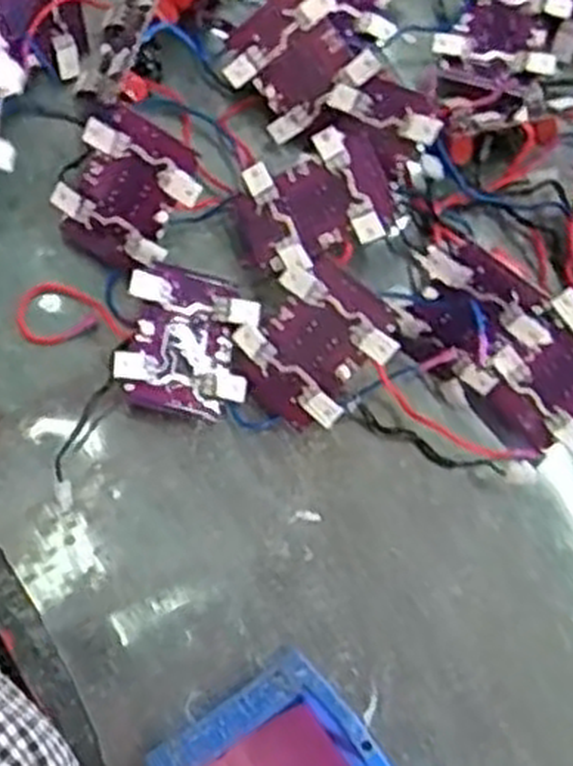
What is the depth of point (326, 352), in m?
0.58
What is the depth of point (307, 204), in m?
0.60
